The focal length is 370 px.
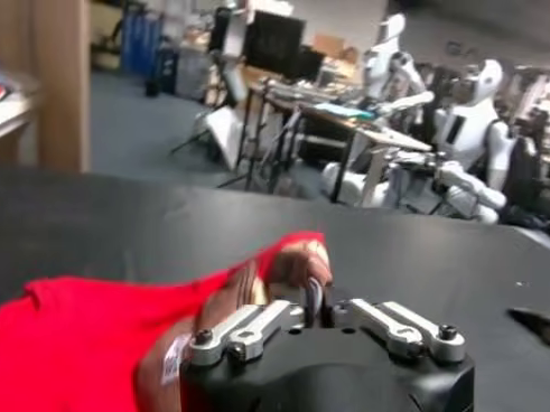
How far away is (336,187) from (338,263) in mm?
2147

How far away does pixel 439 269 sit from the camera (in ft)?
1.84

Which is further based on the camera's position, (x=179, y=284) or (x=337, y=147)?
(x=337, y=147)

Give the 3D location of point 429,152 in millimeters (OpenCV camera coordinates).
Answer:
(762, -262, 1760)

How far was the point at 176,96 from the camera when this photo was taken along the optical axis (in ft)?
20.41

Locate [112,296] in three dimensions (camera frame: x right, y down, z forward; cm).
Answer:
(-14.6, 8.1, 34.0)

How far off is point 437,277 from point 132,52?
740.4 centimetres

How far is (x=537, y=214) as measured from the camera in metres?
2.48

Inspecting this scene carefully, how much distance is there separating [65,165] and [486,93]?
6.398 feet

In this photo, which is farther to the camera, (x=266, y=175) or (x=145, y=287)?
(x=266, y=175)

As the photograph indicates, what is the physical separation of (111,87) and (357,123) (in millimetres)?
4884

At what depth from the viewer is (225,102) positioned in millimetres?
3991

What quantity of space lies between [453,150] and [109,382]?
206.5 cm

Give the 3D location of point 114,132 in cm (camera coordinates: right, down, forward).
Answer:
(-153.4, -70.6, 364.0)

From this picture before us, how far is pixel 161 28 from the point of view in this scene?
655.2cm

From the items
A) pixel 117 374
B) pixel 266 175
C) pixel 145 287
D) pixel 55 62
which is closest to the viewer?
pixel 117 374

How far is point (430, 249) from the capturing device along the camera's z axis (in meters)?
0.62

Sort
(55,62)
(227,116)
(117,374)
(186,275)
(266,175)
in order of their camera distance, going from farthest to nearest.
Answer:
(227,116)
(266,175)
(55,62)
(186,275)
(117,374)

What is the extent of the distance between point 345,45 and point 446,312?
7070mm

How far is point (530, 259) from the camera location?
0.68 m

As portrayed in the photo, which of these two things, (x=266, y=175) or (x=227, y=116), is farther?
(x=227, y=116)

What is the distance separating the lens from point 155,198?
0.57m

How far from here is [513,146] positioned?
179.1 cm
